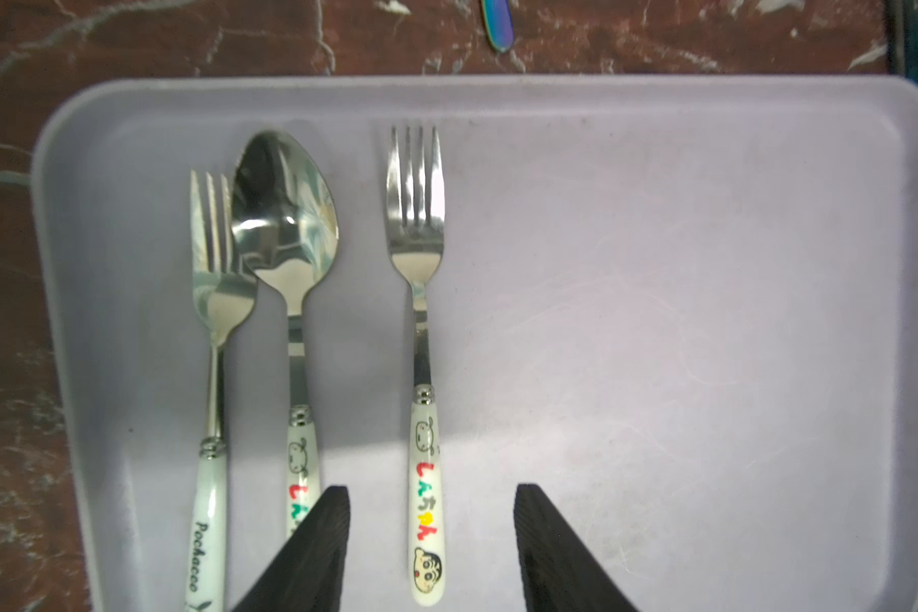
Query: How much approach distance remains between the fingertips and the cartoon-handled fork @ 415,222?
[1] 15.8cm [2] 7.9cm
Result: 2
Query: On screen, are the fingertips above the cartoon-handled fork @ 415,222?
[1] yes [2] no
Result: 2
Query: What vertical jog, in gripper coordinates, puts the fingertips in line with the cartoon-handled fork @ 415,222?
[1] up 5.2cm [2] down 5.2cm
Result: 1
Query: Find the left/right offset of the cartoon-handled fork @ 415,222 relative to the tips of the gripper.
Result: Left 0.7cm.
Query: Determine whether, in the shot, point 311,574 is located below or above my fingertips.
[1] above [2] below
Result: 2
